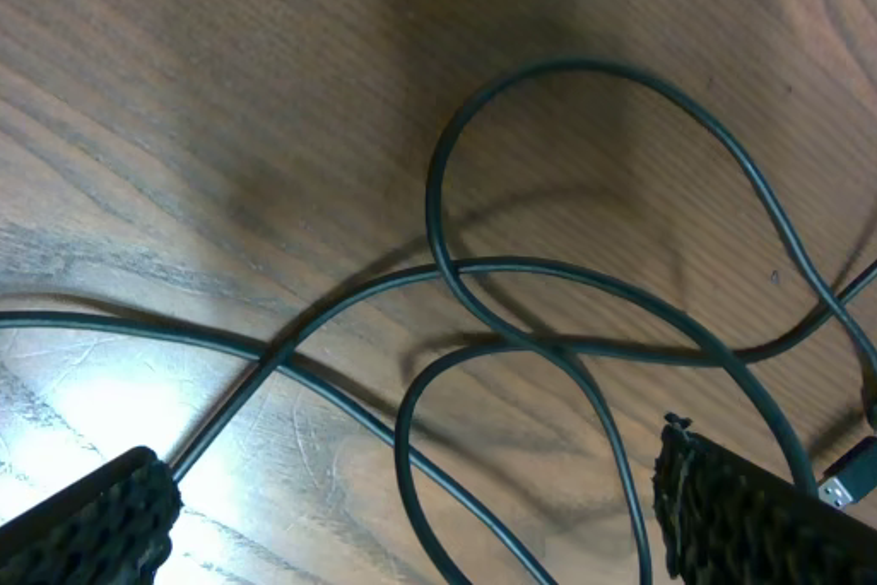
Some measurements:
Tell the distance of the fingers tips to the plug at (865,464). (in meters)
approx. 0.257 m
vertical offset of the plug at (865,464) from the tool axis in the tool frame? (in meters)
down: 0.110 m
